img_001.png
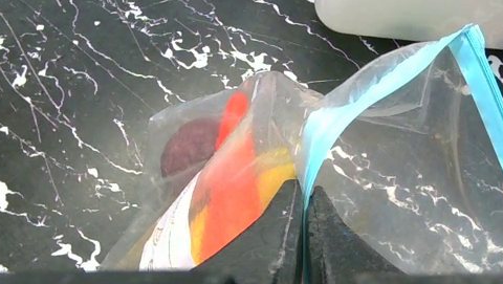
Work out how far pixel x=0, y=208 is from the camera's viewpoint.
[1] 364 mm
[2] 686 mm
1
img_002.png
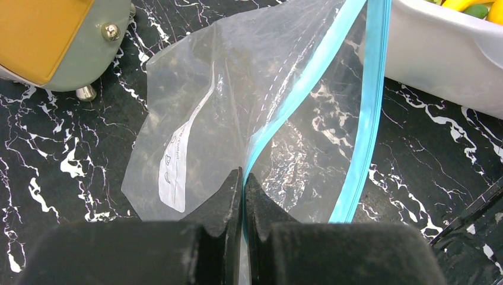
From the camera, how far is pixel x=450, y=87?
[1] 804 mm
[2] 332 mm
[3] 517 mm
2
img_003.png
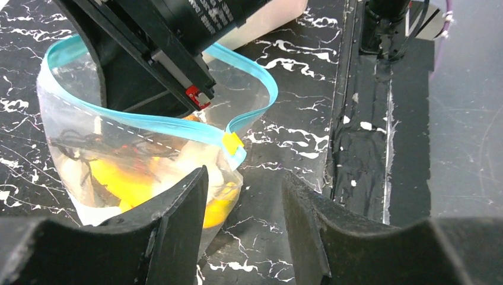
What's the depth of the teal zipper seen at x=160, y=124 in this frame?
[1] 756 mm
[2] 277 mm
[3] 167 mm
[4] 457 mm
3
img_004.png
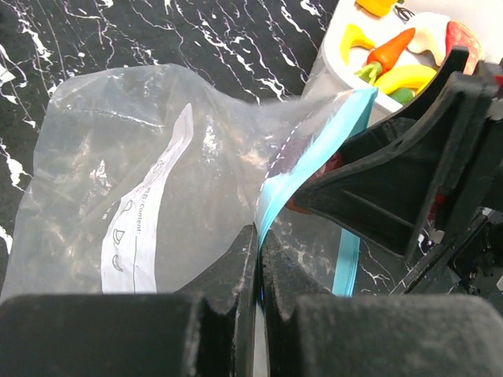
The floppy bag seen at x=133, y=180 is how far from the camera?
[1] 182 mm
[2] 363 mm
2
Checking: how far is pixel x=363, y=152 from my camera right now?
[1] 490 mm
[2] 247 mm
2
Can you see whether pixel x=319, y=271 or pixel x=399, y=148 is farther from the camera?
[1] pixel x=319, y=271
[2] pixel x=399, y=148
1
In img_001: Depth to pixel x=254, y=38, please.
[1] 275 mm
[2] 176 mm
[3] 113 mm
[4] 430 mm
4
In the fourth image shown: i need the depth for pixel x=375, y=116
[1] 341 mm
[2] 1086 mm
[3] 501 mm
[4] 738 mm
1
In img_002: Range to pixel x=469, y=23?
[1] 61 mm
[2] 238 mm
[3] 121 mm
2
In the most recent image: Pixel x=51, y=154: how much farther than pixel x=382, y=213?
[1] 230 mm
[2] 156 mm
2
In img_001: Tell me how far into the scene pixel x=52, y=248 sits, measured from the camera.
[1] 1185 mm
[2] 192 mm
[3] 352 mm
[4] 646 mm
3
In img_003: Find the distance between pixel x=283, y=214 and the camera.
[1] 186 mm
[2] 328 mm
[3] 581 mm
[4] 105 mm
2
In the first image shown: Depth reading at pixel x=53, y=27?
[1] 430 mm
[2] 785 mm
1
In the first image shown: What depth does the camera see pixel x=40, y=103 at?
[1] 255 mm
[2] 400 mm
2
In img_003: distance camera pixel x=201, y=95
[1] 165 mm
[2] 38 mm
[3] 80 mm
1
